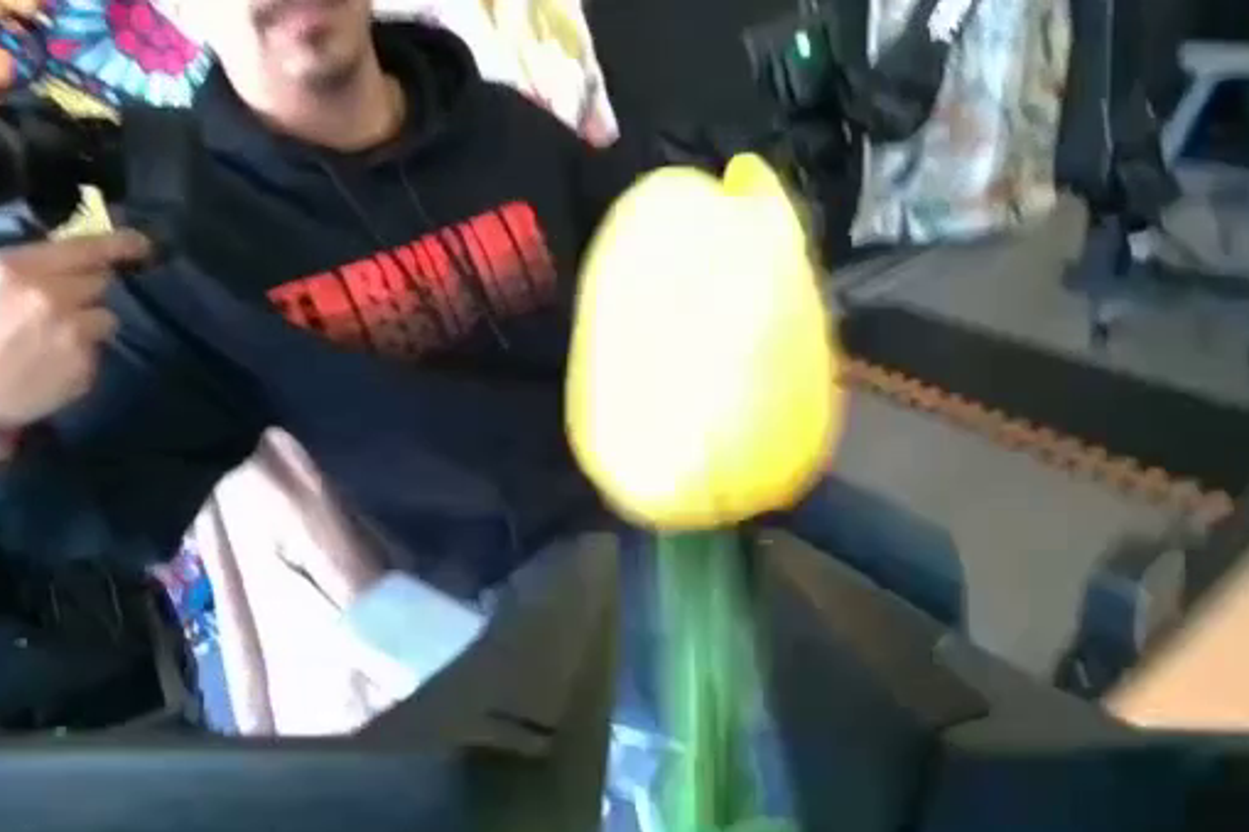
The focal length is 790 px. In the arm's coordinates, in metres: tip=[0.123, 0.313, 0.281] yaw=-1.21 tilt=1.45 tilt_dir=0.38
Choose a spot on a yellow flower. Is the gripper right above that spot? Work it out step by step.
Yellow flower: pixel (705, 344)
Spot straight below the gripper: (670, 571)
Offset right in the picture ≈ 0.010 m
Offset up in the picture ≈ 0.014 m
Picture right, in the arm's axes = (cos(yaw), sin(yaw)) = (cos(-1.21), sin(-1.21)) = (0.353, -0.936)
Picture up, in the arm's axes = (-sin(yaw), cos(yaw)) = (0.936, 0.353)
Move = offset right × picture right + offset up × picture up = 0.010 × (0.353, -0.936) + 0.014 × (0.936, 0.353) = (0.017, -0.004) m
Goal = tip + move = (0.123, 0.313) + (0.017, -0.004) = (0.140, 0.309) m
Distance to move = √(0.017² + (-0.004)²) = 0.017 m
Lined up (within 0.02 m)? 0.017 < 0.02, so yes
